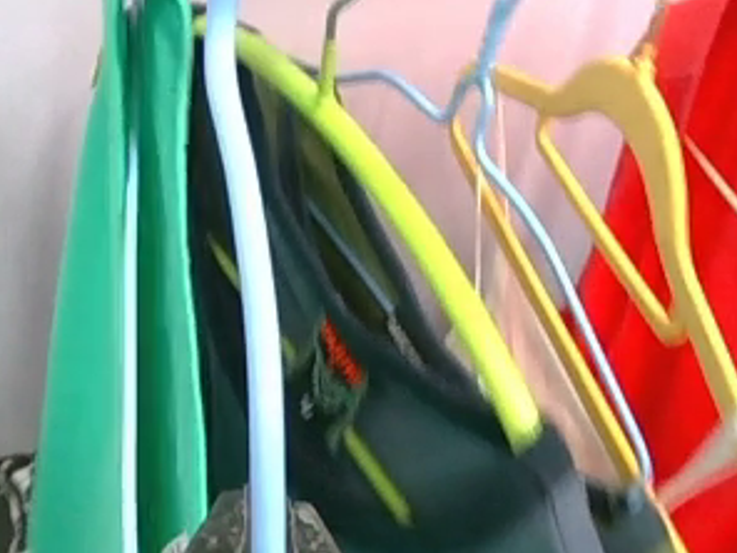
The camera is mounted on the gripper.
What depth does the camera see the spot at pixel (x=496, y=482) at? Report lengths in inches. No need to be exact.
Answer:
about 11 in
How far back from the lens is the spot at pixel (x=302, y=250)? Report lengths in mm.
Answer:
about 384 mm
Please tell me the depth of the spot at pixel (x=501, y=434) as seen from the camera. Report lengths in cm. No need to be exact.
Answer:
about 28 cm
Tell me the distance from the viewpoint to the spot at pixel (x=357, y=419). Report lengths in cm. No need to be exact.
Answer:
about 36 cm
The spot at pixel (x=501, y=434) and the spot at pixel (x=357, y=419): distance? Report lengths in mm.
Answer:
about 90 mm
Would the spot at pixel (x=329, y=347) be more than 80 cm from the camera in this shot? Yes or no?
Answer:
no
